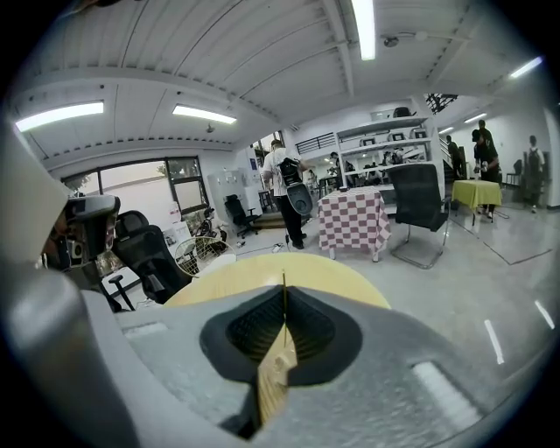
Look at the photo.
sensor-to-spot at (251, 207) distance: 4.50 m
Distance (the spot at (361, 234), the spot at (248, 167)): 5.14 m
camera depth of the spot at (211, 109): 2.09 m
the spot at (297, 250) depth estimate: 2.15 m
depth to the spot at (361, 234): 1.29 m
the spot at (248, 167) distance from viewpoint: 5.24 m
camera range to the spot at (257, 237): 3.34 m
